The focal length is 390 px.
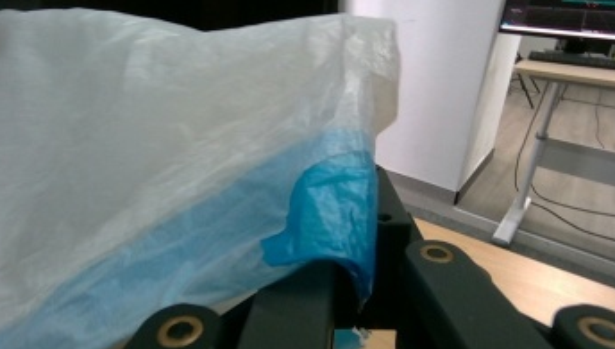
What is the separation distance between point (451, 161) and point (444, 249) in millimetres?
1920

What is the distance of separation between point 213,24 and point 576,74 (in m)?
1.328

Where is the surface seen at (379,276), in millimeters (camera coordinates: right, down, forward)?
(15, 21, 79)

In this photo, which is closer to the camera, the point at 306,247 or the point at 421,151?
the point at 306,247

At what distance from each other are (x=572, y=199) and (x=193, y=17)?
202.9cm

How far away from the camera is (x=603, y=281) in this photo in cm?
144.6

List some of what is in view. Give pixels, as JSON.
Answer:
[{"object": "blue film", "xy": [328, 195]}]

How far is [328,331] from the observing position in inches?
2.11

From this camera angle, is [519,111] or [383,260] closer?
[383,260]

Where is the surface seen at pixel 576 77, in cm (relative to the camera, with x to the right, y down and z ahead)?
(89.0, -32.0, 126.2)

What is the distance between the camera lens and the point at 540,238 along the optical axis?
1.661 m

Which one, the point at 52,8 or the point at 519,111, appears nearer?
the point at 52,8

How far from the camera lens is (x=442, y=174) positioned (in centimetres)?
191.7

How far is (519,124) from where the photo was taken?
121.49 inches

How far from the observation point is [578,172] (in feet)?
5.427

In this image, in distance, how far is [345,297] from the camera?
7.8 cm

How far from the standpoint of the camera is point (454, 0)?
5.297ft

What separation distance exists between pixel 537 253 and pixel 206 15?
1.637 m
